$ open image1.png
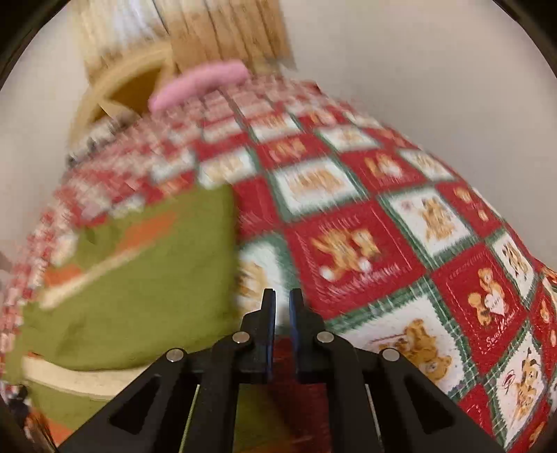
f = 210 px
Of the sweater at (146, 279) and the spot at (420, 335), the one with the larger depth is the sweater at (146, 279).
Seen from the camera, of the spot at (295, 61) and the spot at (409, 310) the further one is the spot at (295, 61).
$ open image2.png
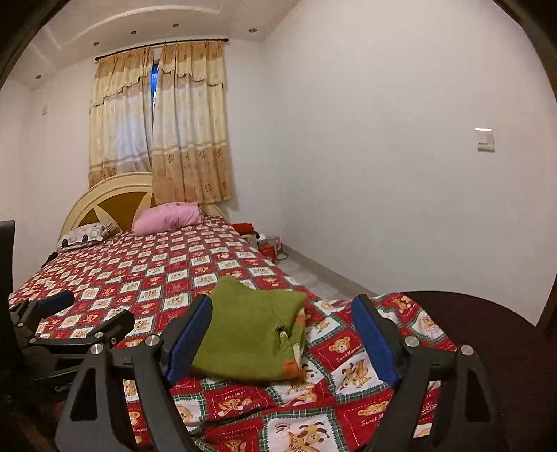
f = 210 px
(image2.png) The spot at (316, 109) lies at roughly 1343 mm from the camera.
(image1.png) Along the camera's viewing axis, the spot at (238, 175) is 256 mm out.
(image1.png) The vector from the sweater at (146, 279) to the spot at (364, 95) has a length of 1698 mm.
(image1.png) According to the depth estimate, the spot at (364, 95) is 1222 mm from the camera.
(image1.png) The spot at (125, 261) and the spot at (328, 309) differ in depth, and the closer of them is the spot at (328, 309).
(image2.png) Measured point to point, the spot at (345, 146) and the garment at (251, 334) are 1253 mm apart.
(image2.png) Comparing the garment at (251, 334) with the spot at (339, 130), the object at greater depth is the spot at (339, 130).
